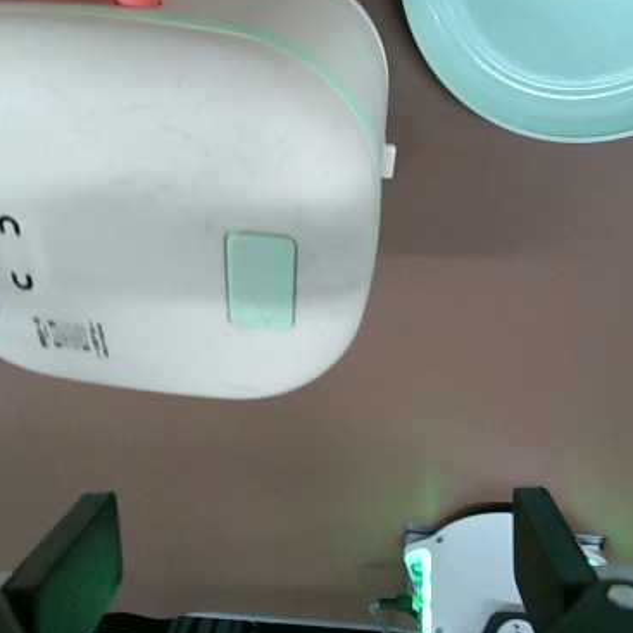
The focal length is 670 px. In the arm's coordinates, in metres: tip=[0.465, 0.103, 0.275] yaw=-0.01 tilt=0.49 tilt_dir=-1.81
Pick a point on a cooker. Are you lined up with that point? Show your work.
Cooker: pixel (135, 185)
Where the gripper would land: (374, 217)
Offset right in the picture ≈ -0.080 m
Offset up in the picture ≈ 0.024 m
Picture right, in the arm's axes = (cos(yaw), sin(yaw)) = (cos(-0.01), sin(-0.01)) = (1.000, -0.010)
Picture up, in the arm's axes = (-sin(yaw), cos(yaw)) = (0.010, 1.000)
Move = offset right × picture right + offset up × picture up = -0.080 × (1.000, -0.010) + 0.024 × (0.010, 1.000) = (-0.080, 0.025) m
Goal = tip + move = (0.465, 0.103) + (-0.080, 0.025) = (0.385, 0.128) m
Distance to move = √((-0.080)² + 0.025²) = 0.084 m
Lined up (within 0.02 m)? 0.084 ≥ 0.02, so no
